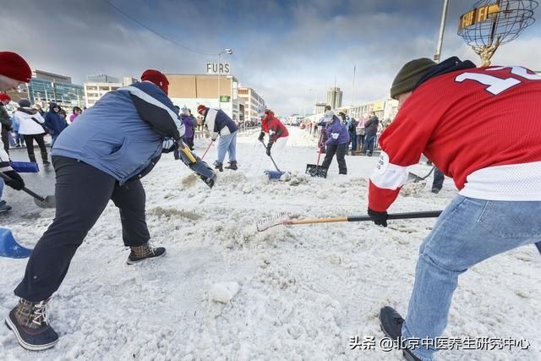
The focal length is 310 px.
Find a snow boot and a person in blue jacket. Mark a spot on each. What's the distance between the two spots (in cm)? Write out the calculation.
Snow boot: pixel (31, 325), depth ≈ 157.3 cm
Person in blue jacket: pixel (90, 189), depth ≈ 164.0 cm
Difference across the image ≈ 72.4 cm
Depth difference = 164.0 - 157.3 = 6.7 cm
Straight-line distance = √(difference across the image² + depth difference²) = √(72.4² + 6.7²) = 72.7 cm
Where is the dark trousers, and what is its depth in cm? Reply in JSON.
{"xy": [78, 221], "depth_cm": 161.5}
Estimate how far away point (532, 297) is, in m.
2.05
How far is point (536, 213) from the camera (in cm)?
124.1
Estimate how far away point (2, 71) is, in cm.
178.0
